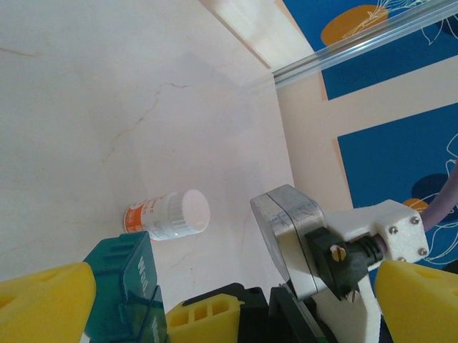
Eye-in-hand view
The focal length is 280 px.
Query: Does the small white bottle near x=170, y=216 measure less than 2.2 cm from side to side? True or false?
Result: False
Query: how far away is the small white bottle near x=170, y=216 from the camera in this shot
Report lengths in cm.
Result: 25.3 cm
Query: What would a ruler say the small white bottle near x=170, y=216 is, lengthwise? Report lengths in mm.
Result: 88 mm
